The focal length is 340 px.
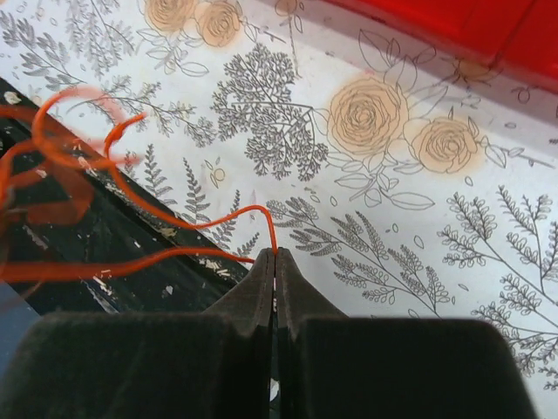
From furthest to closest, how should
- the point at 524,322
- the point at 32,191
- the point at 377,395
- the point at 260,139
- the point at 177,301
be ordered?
the point at 32,191
the point at 177,301
the point at 260,139
the point at 524,322
the point at 377,395

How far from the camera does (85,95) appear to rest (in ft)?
0.804

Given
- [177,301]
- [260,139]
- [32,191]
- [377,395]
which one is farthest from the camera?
[32,191]

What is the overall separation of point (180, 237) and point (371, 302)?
0.422ft

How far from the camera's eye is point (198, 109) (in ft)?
0.694

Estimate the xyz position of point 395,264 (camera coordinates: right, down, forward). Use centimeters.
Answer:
(5.9, 2.6, 17.4)

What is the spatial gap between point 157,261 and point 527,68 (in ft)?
0.737

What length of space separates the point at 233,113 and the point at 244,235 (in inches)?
2.84

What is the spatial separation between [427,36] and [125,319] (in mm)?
160

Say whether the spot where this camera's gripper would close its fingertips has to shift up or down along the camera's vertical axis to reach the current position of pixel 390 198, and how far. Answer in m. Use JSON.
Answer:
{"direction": "up", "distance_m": 0.027}

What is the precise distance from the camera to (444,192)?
0.165 meters

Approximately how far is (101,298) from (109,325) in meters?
0.251

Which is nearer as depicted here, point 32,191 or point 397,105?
point 397,105

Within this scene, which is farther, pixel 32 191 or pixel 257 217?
pixel 32 191

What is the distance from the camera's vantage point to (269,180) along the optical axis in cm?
19.7

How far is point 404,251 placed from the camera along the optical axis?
17.2 centimetres

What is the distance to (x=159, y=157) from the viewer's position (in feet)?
0.735

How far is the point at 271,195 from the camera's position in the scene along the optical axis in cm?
19.7

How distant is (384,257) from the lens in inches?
6.93

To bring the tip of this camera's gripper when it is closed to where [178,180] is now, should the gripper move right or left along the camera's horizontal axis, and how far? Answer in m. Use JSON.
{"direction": "left", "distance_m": 0.063}

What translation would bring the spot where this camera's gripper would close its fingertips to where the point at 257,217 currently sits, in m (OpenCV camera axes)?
(-0.011, -0.017, 0.052)

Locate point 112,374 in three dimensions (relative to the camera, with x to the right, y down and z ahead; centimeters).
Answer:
(-1.5, 1.5, 3.0)

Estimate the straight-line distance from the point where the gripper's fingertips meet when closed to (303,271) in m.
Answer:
0.047

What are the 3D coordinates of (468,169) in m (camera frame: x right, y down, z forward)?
(0.089, -0.021, 0.160)

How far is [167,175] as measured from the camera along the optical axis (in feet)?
0.729

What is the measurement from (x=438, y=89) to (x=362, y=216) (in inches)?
2.80

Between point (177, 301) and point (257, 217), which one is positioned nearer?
point (257, 217)
